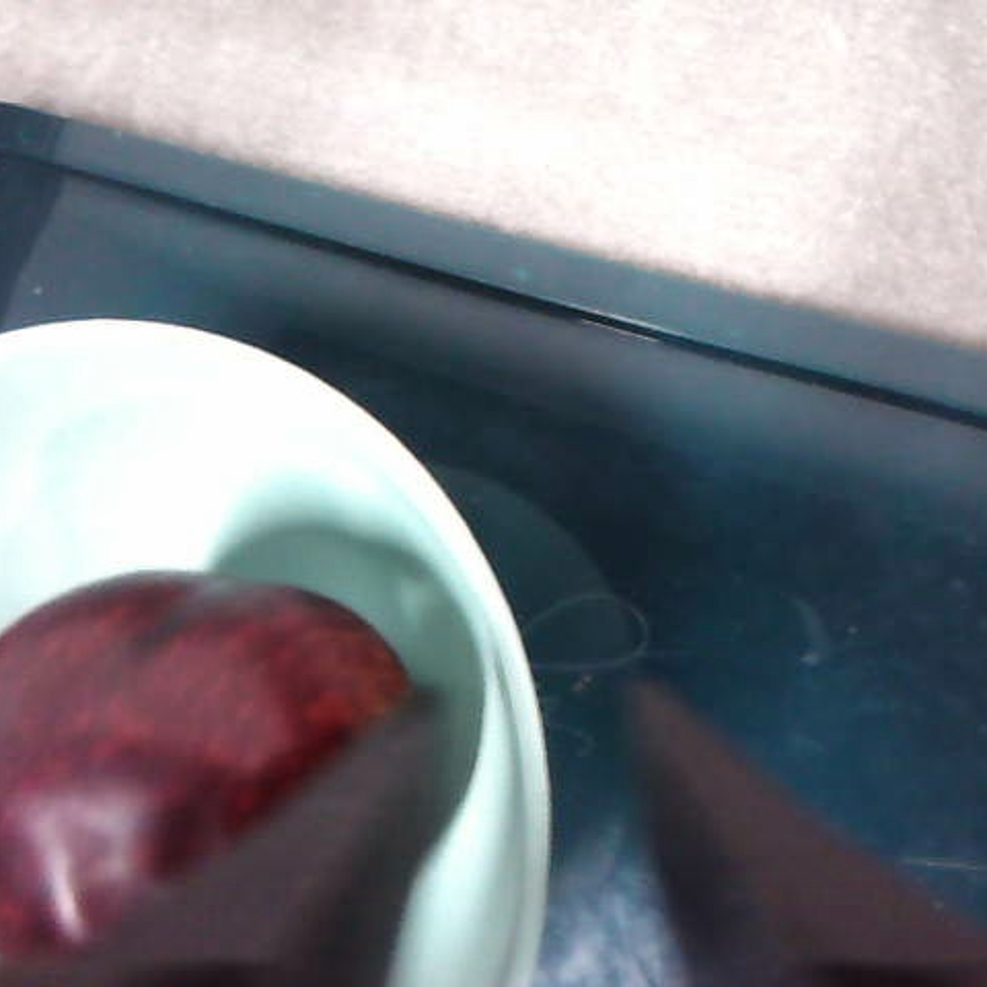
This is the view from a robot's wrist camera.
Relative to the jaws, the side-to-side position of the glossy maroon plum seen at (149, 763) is 0.044 meters to the left.
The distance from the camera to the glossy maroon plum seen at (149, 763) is 0.104 meters.
